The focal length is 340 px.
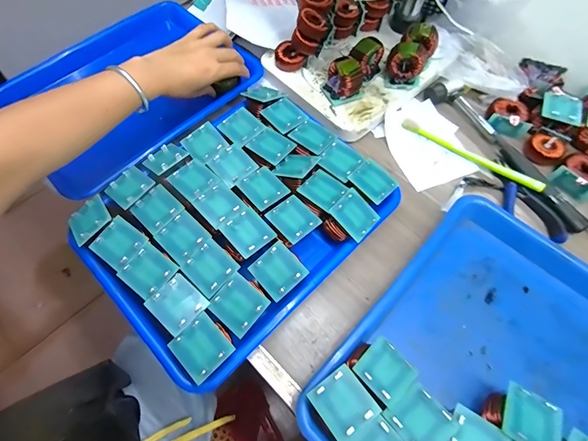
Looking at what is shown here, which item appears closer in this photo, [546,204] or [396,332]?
[396,332]

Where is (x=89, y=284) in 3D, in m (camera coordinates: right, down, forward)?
(-0.702, 0.218, 1.114)

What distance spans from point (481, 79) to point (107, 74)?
0.48m

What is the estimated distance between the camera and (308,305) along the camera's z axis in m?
0.39

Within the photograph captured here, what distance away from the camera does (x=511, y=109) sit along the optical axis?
20.38 inches

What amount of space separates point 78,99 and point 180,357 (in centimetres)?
26.7

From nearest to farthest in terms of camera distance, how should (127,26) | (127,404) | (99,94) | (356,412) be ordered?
(356,412) < (99,94) < (127,404) < (127,26)

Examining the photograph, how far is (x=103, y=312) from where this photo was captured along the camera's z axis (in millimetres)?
1107

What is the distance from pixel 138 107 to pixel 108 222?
5.43 inches

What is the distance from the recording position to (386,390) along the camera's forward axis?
0.997 feet

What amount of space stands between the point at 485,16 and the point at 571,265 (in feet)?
1.20

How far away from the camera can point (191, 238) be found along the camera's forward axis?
0.35 metres

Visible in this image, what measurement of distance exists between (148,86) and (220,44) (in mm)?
117

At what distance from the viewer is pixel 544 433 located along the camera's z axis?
305 mm

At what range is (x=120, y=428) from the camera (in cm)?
37.9

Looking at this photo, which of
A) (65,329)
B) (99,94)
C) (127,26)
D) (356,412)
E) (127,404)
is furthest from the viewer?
(65,329)

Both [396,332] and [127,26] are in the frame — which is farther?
[127,26]

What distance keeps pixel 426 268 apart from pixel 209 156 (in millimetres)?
288

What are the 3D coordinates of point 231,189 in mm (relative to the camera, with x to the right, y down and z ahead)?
(-74, -37, 394)

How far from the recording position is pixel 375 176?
1.348 feet

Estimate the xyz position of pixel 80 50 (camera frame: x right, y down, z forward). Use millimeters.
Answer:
(-333, -264, 504)

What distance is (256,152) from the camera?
419 millimetres

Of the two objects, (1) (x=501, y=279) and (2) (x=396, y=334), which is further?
(1) (x=501, y=279)
